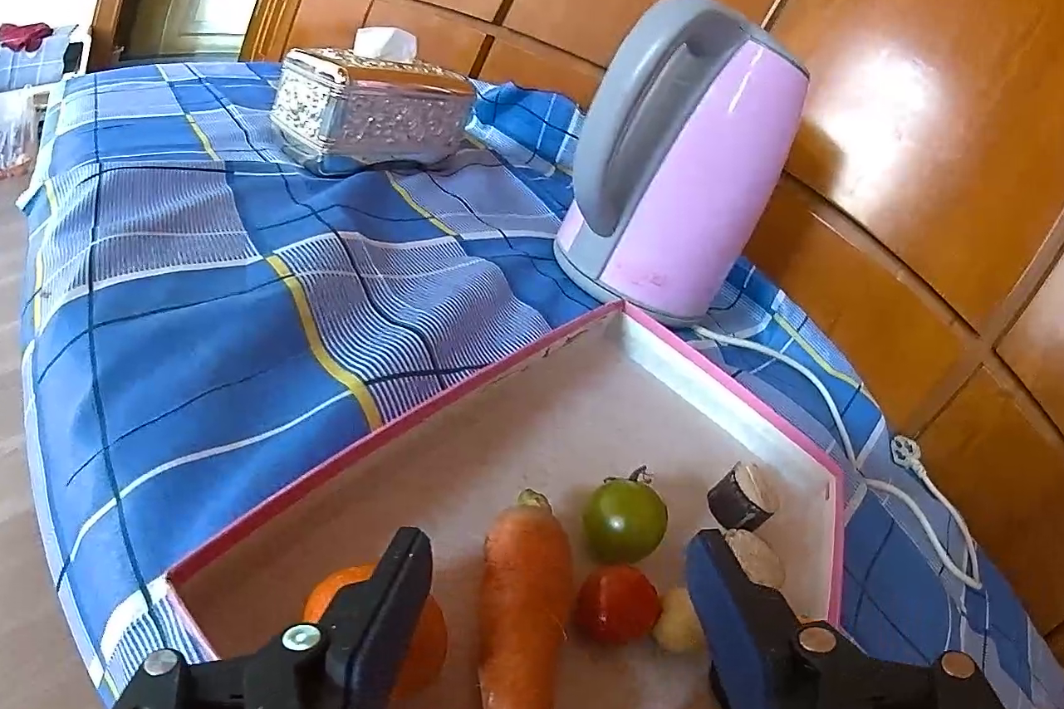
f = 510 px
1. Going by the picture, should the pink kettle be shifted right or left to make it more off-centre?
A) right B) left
A)
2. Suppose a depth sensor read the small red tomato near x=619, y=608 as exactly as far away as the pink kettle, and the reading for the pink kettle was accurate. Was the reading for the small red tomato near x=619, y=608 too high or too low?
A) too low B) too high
B)
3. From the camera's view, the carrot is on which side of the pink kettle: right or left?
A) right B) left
B)
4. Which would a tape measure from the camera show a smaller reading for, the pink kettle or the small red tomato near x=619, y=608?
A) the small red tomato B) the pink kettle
A)
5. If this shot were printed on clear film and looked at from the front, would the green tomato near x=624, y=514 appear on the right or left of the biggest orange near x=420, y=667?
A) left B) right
B)
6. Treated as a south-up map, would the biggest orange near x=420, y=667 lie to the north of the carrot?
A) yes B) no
A)
